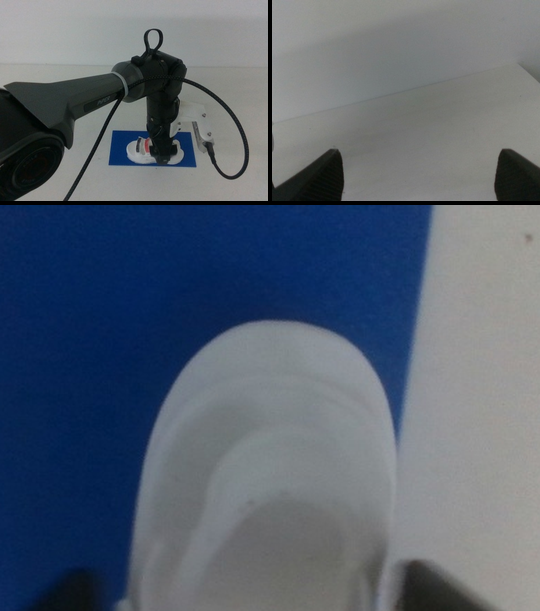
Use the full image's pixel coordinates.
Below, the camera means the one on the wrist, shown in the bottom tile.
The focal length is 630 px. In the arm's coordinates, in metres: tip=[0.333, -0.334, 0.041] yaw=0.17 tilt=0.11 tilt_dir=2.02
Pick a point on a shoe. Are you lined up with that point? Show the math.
Shoe: pixel (267, 469)
Where the gripper would land: (253, 609)
Gap right in the image: about 0.004 m
Gap up in the image: about 0.027 m
Image right, in the arm's axes = (cos(yaw), sin(yaw)) = (cos(0.17), sin(0.17)) = (0.986, 0.169)
Image up, in the arm's axes = (-sin(yaw), cos(yaw)) = (-0.169, 0.986)
Move = gap right * image right + gap up * image up = 0.004 * (0.986, 0.169) + 0.027 * (-0.169, 0.986) = (-0.001, 0.027) m
Goal = tip + move = (0.333, -0.334) + (-0.001, 0.027) = (0.332, -0.307) m
Length of the move = sqrt((-0.001)^2 + 0.027^2) = 0.027 m
Lined up (within 0.02 m)? 0.027 >= 0.02, so no
